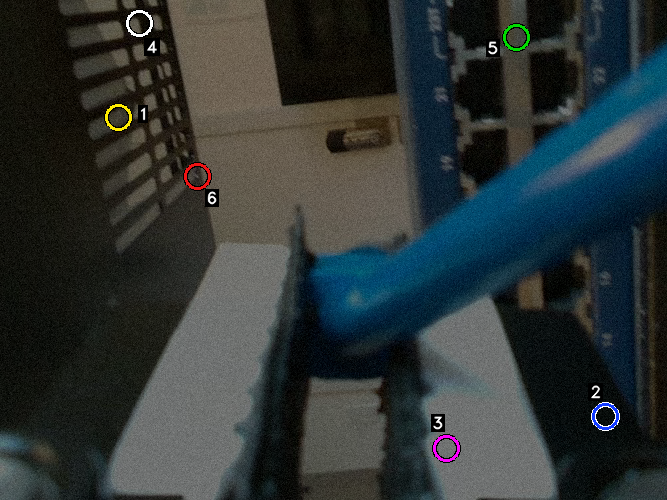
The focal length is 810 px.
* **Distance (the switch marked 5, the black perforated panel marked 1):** 32.2 cm
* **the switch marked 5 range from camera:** 17.0 cm
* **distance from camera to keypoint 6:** 59.0 cm
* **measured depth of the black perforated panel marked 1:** 45.1 cm
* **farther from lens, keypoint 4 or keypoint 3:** keypoint 4
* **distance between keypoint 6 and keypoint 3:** 53.5 cm
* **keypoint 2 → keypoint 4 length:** 47.4 cm
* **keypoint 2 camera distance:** 7.6 cm
